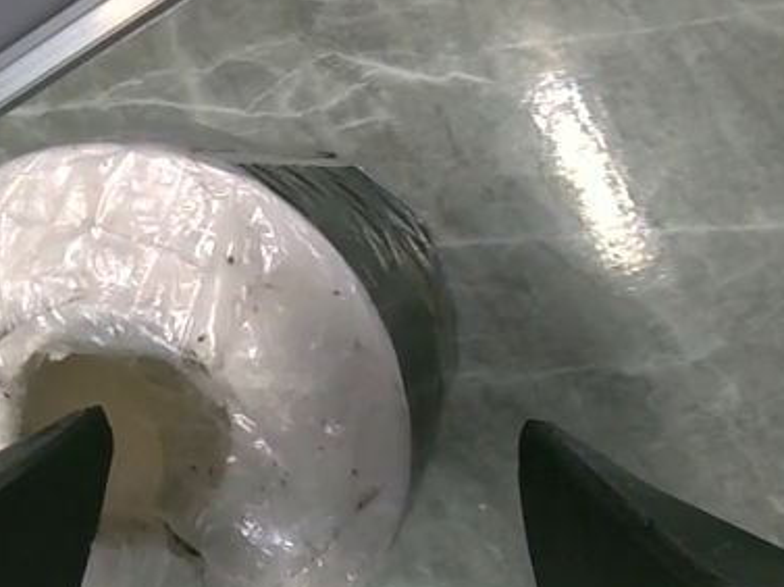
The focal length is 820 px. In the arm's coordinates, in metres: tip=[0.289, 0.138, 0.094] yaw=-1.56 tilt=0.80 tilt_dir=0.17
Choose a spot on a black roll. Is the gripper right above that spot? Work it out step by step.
Black roll: pixel (242, 356)
Spot straight below the gripper: (310, 435)
Error right in the picture ≈ -0.007 m
Error up in the picture ≈ 0.017 m
Picture right, in the arm's axes = (cos(yaw), sin(yaw)) = (cos(-1.56), sin(-1.56)) = (0.011, -1.000)
Picture up, in the arm's axes = (-sin(yaw), cos(yaw)) = (1.000, 0.011)
Move = error right × picture right + error up × picture up = -0.007 × (0.011, -1.000) + 0.017 × (1.000, 0.011) = (0.017, 0.007) m
New position = tip + move = (0.289, 0.138) + (0.017, 0.007) = (0.306, 0.145) m
Length of the move = √(0.017² + 0.007²) = 0.018 m
Lined up (within 0.02 m)? 0.018 < 0.02, so yes
